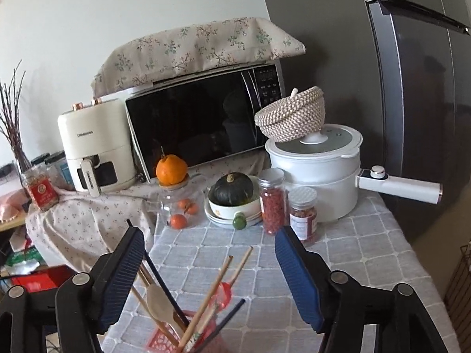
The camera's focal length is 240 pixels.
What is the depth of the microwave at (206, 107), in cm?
68.2
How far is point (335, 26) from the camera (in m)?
0.546
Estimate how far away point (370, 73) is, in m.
0.497
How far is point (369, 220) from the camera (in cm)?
46.1
